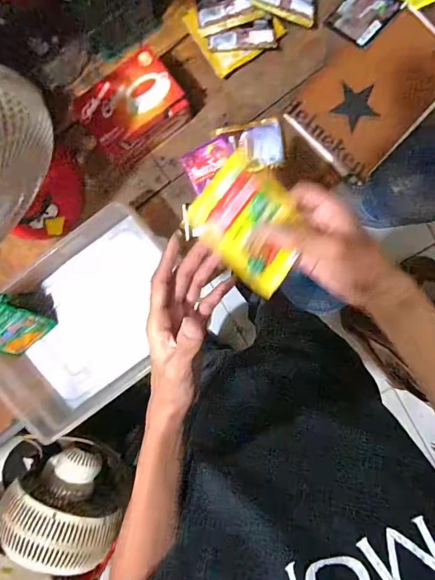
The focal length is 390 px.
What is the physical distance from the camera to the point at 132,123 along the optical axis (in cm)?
46.2

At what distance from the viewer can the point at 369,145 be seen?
1.698 ft

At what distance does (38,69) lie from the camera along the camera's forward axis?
0.501 meters

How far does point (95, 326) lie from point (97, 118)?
0.921ft

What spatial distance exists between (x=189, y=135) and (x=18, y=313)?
33.5 centimetres

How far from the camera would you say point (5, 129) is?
0.948 feet

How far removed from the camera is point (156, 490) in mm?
368

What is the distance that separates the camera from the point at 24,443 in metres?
0.892

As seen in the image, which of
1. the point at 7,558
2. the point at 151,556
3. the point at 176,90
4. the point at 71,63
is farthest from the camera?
the point at 7,558

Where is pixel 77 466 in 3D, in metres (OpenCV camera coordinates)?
(-0.296, 0.374, 0.835)

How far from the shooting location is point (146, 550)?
0.367 m

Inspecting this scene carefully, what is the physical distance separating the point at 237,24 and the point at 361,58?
0.541 ft

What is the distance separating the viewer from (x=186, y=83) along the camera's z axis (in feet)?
1.778

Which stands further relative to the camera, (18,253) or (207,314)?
(18,253)

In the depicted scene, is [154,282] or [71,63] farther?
[71,63]

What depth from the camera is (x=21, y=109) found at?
0.300 metres

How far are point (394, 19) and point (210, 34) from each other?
23.7 centimetres

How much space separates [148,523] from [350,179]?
47.9 centimetres

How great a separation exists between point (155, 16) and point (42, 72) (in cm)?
17.0

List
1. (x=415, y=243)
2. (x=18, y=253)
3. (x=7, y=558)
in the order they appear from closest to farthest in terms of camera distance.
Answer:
(x=18, y=253) < (x=7, y=558) < (x=415, y=243)

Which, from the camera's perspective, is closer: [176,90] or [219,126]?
[176,90]

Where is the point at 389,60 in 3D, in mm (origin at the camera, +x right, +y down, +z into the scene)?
(225, -300, 495)

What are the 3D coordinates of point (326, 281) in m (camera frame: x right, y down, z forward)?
(0.102, -0.008, 0.361)
